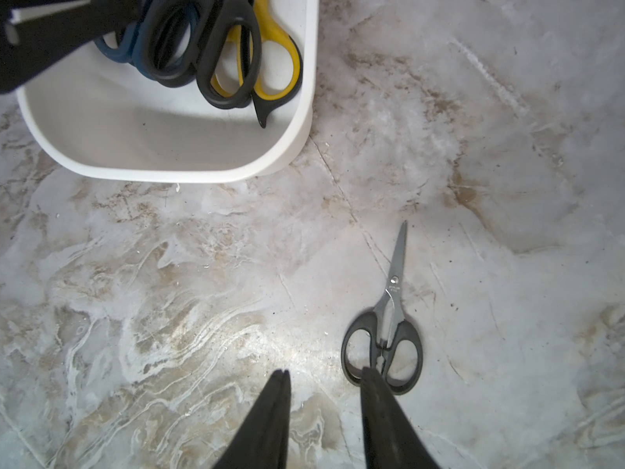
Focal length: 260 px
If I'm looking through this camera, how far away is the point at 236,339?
21.5 cm
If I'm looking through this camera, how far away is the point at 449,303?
18.7 cm
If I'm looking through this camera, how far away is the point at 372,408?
7.5 cm
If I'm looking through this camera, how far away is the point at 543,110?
16.9 cm
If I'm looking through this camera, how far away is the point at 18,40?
9.3 cm
